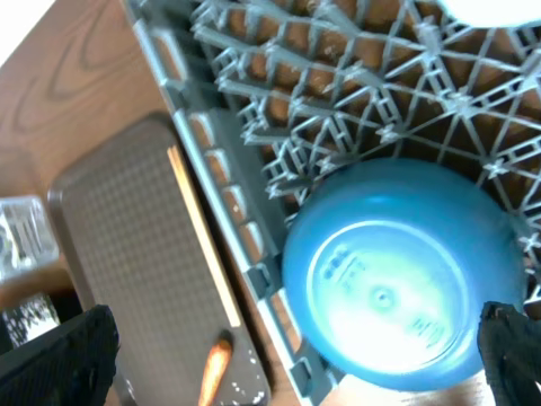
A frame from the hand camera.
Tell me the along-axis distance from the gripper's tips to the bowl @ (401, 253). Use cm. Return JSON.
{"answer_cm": 15.0}

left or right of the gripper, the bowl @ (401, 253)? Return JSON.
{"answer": "right"}

